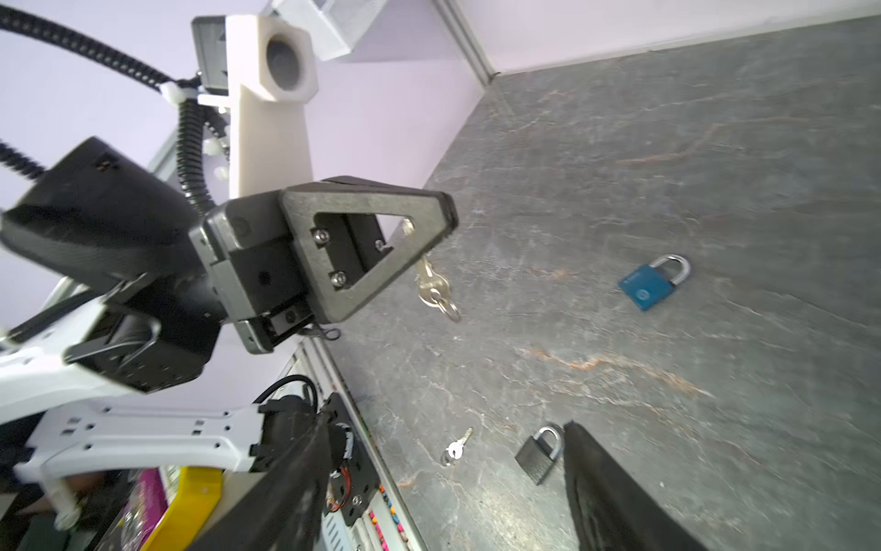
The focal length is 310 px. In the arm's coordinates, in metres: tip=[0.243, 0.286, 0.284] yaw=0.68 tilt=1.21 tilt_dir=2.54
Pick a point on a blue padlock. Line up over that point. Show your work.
Blue padlock: at (653, 281)
Spot straight below the gripper: (633, 486)
Error right in the picture: about 0.078 m
Error up in the picture: about 0.161 m
Picture right, in the arm's axes = (cos(yaw), sin(yaw)) = (cos(0.68), sin(0.68)) = (0.778, 0.629)
Picture up, in the arm's axes = (-sin(yaw), cos(yaw)) = (-0.629, 0.778)
Move = error right * picture right + error up * picture up = 0.078 * (0.778, 0.629) + 0.161 * (-0.629, 0.778) = (-0.041, 0.174) m
Target = tip + move = (0.243, 0.286) + (-0.041, 0.174) = (0.202, 0.460) m
Length of the move = sqrt((-0.041)^2 + 0.174^2) = 0.179 m
Lined up before the move (within 0.02 m)? 0.179 >= 0.02, so no
